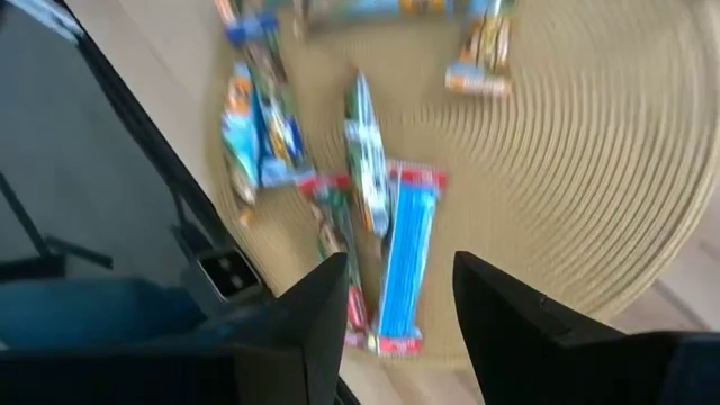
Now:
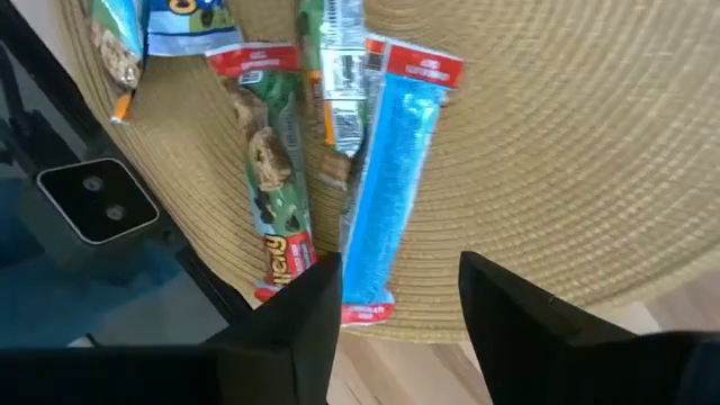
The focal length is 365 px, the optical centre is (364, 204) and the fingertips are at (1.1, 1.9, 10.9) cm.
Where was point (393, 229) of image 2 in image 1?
[414, 281]
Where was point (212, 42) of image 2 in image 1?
[298, 174]
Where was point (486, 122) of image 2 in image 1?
[467, 208]
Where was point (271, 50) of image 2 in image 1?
[332, 176]
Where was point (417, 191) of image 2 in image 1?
[428, 254]
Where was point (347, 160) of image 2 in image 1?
[380, 239]
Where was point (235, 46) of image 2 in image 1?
[312, 176]
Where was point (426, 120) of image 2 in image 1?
[428, 210]
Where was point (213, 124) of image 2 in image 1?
[299, 222]
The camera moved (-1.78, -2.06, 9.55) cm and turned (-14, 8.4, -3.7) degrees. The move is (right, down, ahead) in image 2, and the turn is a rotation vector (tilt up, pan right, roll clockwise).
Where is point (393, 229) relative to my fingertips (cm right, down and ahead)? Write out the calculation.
In image 1: (414, 281)
Lens distortion: small
With the camera's turn undone = (414, 281) rotated by (14, -8.4, 3.7) degrees = (357, 192)
Disparity in y = 192 - 229 = -37 px
Pixels from centre = 192 - 204 = -12 px
Depth = (focal length · move down - pixels from centre · move ahead) / disparity = (365 · (-2.06) - (-12) · 9.55) / (-37) = (-751.9 - (-114.6)) / (-37) = -637.3 / (-37) = 17.2 cm
Right of the camera = (x - centre x) · depth / focal length = (393 - 364) · 17.2 / 365 = 1.4 cm
Down from the camera = (y - centre y) · depth / focal length = (229 - 204) · 17.2 / 365 = 1.2 cm
Offset = (right, down, depth) - fingertips = (1.4, 1.2, 17.2) - (1.1, 1.9, 10.9) = (0.3, -0.7, 6.3) cm
Would closing now pinch that exact spot? no
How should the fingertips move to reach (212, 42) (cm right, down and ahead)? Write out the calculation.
In image 1: (298, 174)
Lens distortion: small
With the camera's turn undone = (298, 174) rotated by (14, -8.4, 3.7) degrees = (241, 71)
Disparity in x = 241 - 212 = 29 px
Pixels from centre = 241 - 364 = -123 px
Depth = (focal length · move right - pixels from centre · move ahead) / disparity = (365 · (-1.78) - (-123) · 9.55) / 29 = (-649.7 - (-1174.65)) / 29 = 524.95 / 29 = 18.1 cm
Right of the camera = (x - centre x) · depth / focal length = (212 - 364) · 18.1 / 365 = -7.5 cm
Down from the camera = (y - centre y) · depth / focal length = (42 - 204) · 18.1 / 365 = -8.0 cm
Offset = (right, down, depth) - fingertips = (-7.5, -8.0, 18.1) - (1.1, 1.9, 10.9) = (-8.6, -9.9, 7.2) cm
Would closing now pinch that exact spot? no
